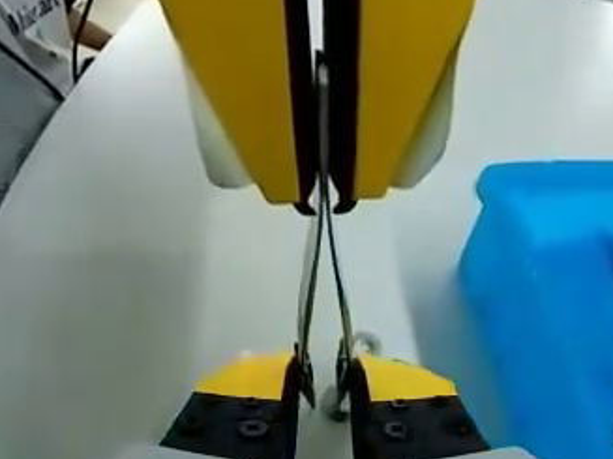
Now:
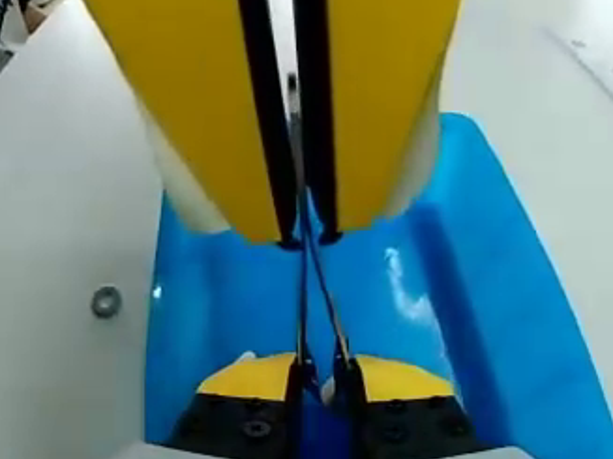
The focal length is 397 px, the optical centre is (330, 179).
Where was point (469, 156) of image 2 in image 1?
out of view
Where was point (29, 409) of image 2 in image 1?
out of view
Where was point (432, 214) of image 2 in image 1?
out of view
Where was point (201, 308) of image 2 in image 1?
[474, 340]
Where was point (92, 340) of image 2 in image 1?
hidden
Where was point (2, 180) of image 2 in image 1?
[139, 197]
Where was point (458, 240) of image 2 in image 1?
out of view
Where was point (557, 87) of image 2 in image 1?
out of view
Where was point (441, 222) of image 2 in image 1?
out of view
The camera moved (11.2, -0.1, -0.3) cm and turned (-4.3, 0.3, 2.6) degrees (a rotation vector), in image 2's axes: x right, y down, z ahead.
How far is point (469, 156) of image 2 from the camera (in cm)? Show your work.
In image 1: out of view, so can't triangulate
Estimated depth ≈ 15.4 cm
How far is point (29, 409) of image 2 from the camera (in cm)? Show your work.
In image 1: out of view, so can't triangulate
Estimated depth ≈ 10.8 cm
